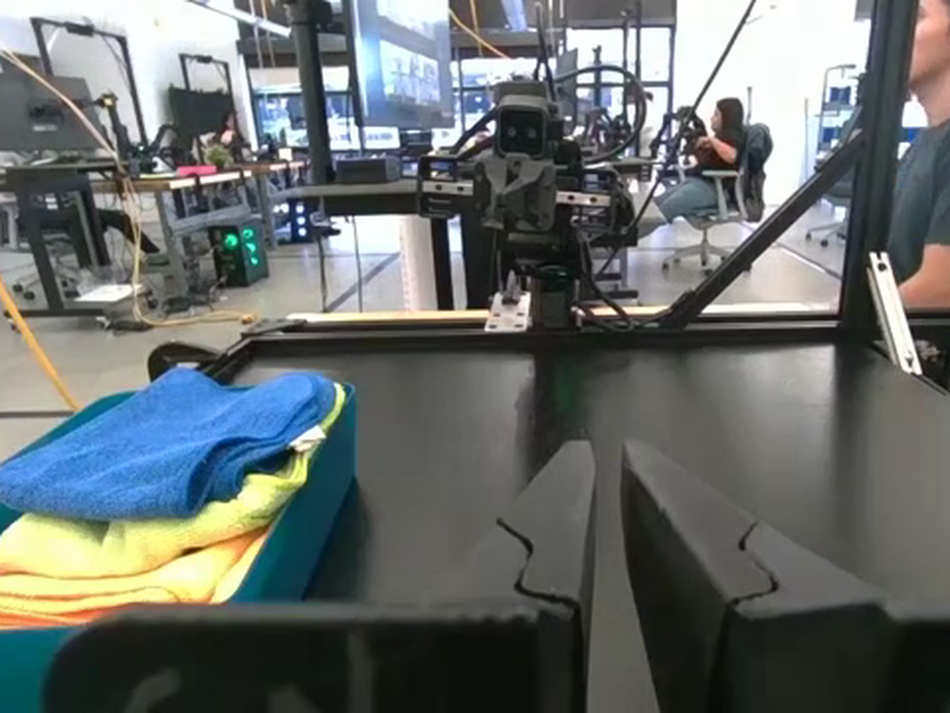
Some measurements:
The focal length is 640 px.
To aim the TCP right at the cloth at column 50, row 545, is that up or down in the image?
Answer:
Down
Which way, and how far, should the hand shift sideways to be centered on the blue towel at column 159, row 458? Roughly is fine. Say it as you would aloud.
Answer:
Eight inches left
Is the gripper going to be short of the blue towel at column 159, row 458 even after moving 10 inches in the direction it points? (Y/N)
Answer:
N
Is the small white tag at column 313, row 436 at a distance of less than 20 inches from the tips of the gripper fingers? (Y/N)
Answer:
Y
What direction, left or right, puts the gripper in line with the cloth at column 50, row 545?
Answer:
Left
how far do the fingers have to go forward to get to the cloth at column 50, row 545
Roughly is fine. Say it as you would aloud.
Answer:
Six inches
